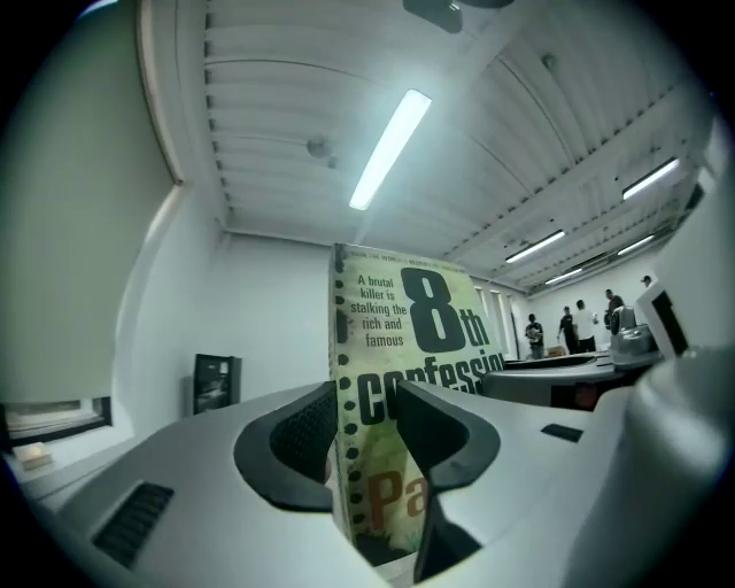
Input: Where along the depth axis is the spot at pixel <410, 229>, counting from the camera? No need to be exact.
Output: 251 cm
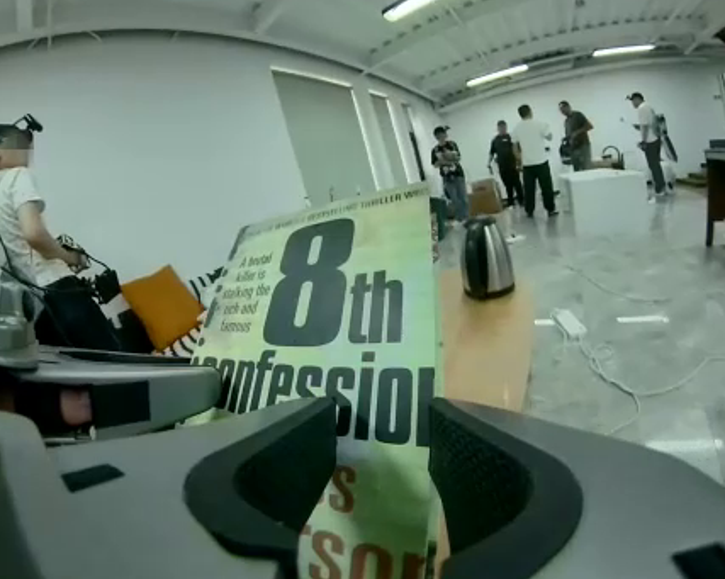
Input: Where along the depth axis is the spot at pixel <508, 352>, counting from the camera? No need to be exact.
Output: 45 cm
